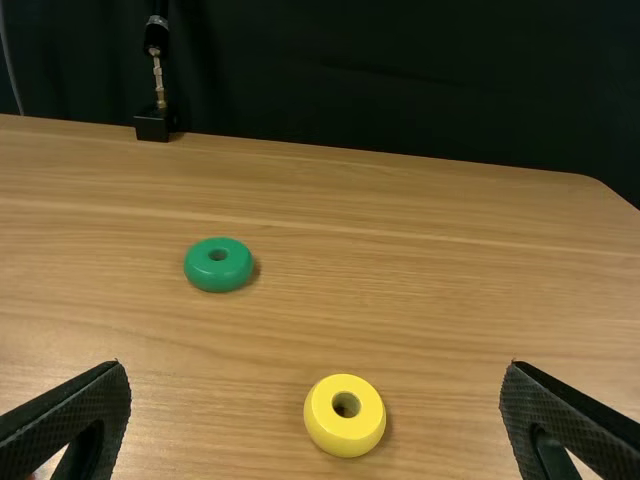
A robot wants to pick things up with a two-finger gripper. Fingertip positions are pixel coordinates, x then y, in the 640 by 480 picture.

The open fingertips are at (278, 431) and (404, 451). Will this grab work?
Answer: Yes

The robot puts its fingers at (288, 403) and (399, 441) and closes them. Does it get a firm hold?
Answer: Yes

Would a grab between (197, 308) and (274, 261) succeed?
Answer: No

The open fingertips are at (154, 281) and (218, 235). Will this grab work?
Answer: No

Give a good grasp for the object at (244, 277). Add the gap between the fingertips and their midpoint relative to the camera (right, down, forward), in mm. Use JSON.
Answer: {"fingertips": [[171, 274], [265, 268]], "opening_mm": 79, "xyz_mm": [-81, 25, 336]}

